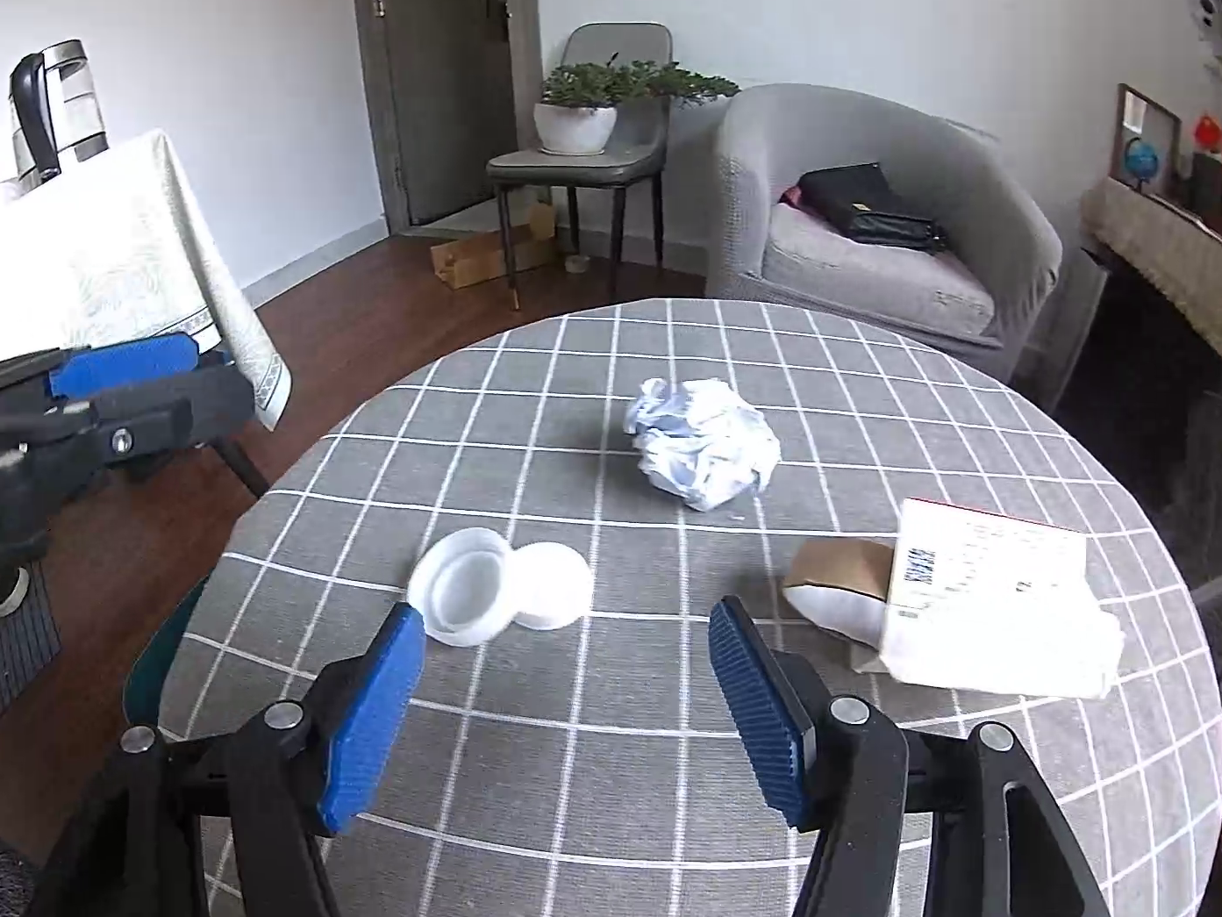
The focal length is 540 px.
Suppose the arm on whichever side of the frame is closer handles the brown cardboard tube. Is that the right-side arm?
(A) yes (B) no
Answer: A
In an unaltered print of this photo, which half, left or right, should you tell a friend to check for the brown cardboard tube?
(A) left (B) right
Answer: B
